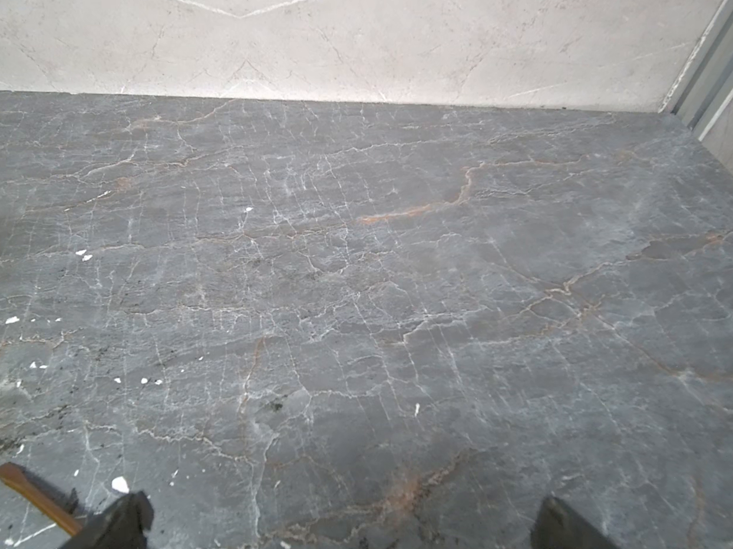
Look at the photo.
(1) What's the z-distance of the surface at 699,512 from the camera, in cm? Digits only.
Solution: 17.2
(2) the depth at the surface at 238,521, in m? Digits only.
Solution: 0.156
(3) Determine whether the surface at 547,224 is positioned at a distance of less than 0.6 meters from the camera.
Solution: yes
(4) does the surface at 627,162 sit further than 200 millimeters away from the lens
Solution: yes
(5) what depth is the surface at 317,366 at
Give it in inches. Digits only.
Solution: 8.0
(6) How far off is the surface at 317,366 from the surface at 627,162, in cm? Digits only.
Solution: 31.4
